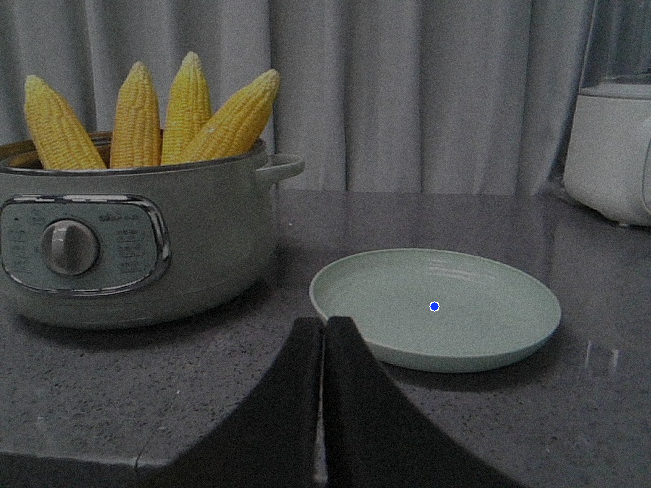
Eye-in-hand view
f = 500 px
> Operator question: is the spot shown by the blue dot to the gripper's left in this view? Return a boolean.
false
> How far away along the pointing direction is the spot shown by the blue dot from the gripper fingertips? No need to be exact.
About 28 cm along the axis.
